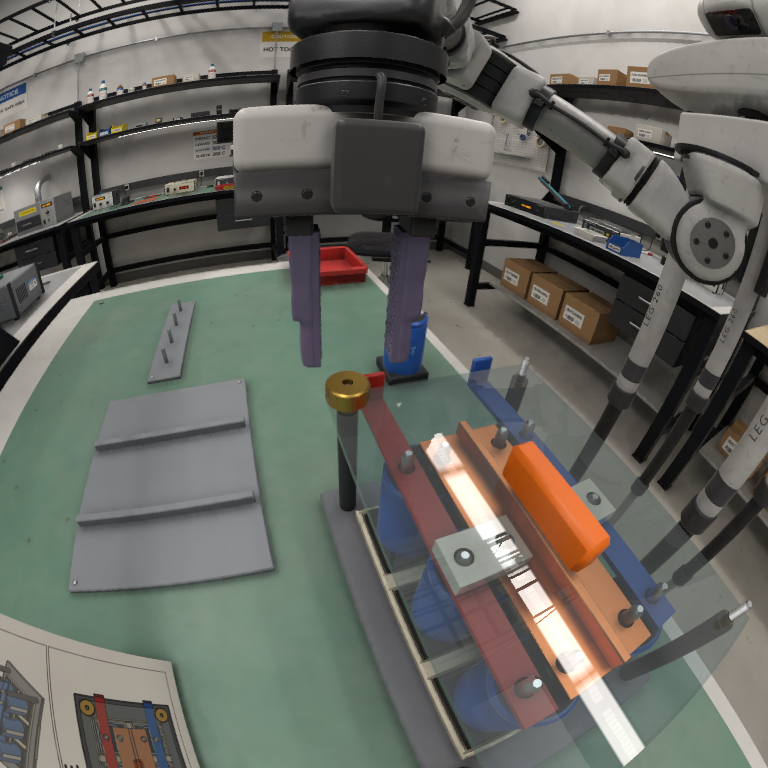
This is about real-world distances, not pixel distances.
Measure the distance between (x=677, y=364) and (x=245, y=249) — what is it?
360.1 centimetres

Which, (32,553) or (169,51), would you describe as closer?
(32,553)

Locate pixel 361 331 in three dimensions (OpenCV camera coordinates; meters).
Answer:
(-0.035, -0.082, 0.565)

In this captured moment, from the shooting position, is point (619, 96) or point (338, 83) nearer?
point (338, 83)

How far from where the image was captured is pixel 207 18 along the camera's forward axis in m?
1.82

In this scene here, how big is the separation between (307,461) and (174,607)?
0.610 feet

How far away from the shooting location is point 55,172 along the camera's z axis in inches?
80.94

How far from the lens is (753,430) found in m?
0.31

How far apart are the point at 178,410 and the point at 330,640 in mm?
302

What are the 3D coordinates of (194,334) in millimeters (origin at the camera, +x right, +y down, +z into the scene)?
(-305, -80, 532)

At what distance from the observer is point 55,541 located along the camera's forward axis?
221mm

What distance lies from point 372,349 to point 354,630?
379mm

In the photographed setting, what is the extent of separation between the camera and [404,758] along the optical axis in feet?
0.47

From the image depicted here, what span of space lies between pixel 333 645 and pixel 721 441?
198.8cm

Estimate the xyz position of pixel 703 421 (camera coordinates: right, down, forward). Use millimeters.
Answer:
(1354, 159, 1130)

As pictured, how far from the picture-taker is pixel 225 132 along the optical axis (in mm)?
2366

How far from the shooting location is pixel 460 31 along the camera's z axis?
0.21 metres

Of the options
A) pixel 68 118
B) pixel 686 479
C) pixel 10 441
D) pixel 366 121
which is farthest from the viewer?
pixel 68 118

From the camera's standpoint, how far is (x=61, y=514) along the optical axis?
24.6 centimetres

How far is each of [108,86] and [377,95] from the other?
157.29 inches

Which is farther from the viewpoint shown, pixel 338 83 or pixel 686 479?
pixel 686 479

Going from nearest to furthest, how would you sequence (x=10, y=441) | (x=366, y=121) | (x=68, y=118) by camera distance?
(x=366, y=121) < (x=10, y=441) < (x=68, y=118)

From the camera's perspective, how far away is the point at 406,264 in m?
0.17
